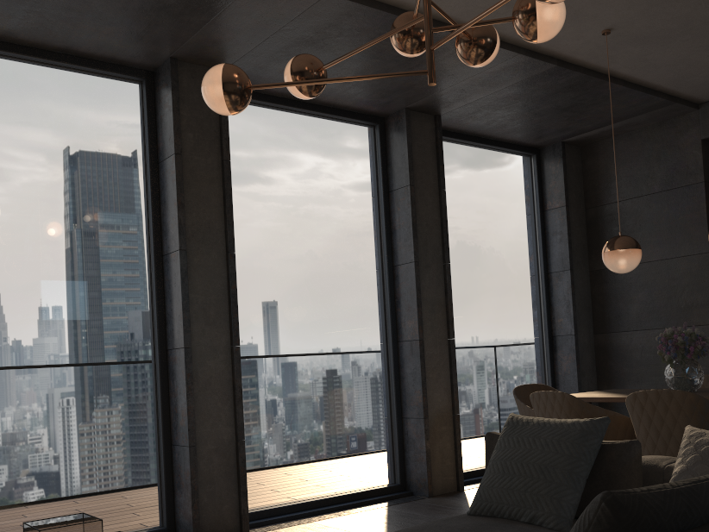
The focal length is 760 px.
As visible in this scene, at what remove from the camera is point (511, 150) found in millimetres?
7144

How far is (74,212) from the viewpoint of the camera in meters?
4.68

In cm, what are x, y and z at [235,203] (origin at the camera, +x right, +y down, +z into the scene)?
(-82, -43, 535)

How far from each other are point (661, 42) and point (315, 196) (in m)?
2.59

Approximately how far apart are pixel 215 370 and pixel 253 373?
499 mm

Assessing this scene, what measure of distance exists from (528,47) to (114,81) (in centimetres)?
267

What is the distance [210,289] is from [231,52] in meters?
1.47

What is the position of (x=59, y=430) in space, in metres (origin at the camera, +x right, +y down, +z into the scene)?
(-1.72, 0.96, 4.43)

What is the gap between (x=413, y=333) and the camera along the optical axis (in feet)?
19.2

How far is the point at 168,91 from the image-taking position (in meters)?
4.89

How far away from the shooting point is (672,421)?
139 inches

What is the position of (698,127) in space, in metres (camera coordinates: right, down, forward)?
(2.88, -1.16, 6.44)

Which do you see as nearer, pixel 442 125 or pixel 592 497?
pixel 592 497

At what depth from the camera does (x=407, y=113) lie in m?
6.03

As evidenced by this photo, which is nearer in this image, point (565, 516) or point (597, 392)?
point (565, 516)

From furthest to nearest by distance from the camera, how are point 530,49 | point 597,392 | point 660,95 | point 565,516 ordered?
point 660,95, point 530,49, point 597,392, point 565,516

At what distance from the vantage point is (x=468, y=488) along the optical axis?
5.92 metres

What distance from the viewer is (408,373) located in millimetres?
5871

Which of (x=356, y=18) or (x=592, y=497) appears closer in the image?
(x=592, y=497)

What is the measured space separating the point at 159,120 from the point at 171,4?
3.08ft

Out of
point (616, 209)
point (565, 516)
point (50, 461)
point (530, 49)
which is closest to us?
point (565, 516)

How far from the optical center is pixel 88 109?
190 inches

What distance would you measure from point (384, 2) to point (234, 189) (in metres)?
1.67
